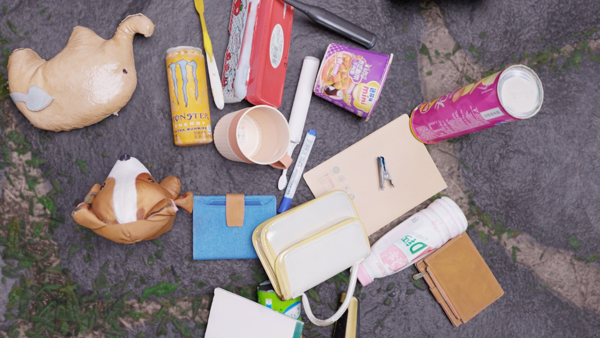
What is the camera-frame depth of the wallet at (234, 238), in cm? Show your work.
Opposite edges: (192, 214), (276, 214)
Physical size across the line of sight ≈ 13.4 cm
Apparent size = 276 − 192 = 84 px
Focal length ≈ 430 px
Depth = focal length × physical size / apparent size = 430 × 13.4 / 84 = 68.6 cm
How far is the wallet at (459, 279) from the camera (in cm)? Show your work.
Opposite edges: (438, 248), (480, 312)
Physical size across the line of sight ≈ 12.9 cm
Apparent size = √((480 − 438)² + (312 − 248)²) = 77 px
Depth = focal length × physical size / apparent size = 430 × 12.9 / 77 = 72.0 cm
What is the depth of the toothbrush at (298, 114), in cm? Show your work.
Opposite edges: (312, 56), (280, 189)
Physical size across the line of sight ≈ 22.3 cm
Apparent size = √((312 − 280)² + (189 − 56)²) = 137 px
Depth = focal length × physical size / apparent size = 430 × 22.3 / 137 = 70.0 cm
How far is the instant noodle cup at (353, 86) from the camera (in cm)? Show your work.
Opposite edges: (392, 53), (366, 121)
Physical size across the line of sight ≈ 11.3 cm
Apparent size = √((392 − 366)² + (121 − 53)²) = 73 px
Depth = focal length × physical size / apparent size = 430 × 11.3 / 73 = 66.6 cm
